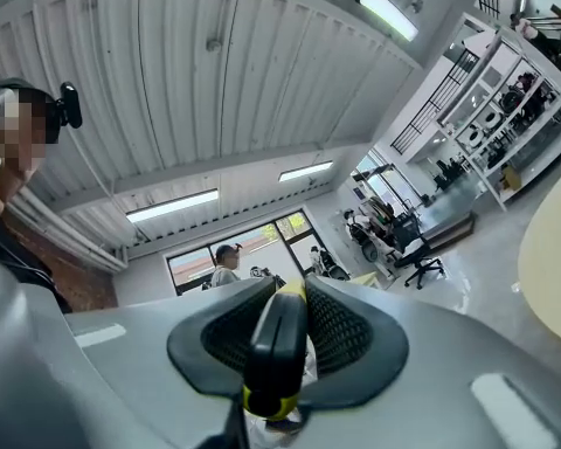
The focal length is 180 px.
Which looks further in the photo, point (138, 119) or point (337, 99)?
point (337, 99)

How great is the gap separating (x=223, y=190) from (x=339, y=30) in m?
2.806

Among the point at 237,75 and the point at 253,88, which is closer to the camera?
the point at 237,75

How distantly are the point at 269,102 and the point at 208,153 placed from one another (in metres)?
0.993

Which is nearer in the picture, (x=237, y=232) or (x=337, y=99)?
(x=337, y=99)

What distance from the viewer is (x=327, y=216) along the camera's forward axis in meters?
4.733

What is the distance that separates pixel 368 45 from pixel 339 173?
11.239 feet

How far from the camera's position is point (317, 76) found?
1636 mm

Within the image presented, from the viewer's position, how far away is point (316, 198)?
4.893 meters

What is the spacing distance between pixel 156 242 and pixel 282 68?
3.717m

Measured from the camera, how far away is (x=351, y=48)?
1.380 meters

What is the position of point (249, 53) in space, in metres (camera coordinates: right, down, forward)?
(-0.306, -1.501, 1.119)

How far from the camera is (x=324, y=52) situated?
134.4 centimetres

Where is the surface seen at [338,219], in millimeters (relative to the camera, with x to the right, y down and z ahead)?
(1429, -107, 4253)

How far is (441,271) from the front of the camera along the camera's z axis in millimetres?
1980

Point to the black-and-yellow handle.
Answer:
(278,346)

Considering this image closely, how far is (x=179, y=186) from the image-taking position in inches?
90.19

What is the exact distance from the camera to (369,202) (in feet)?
16.039
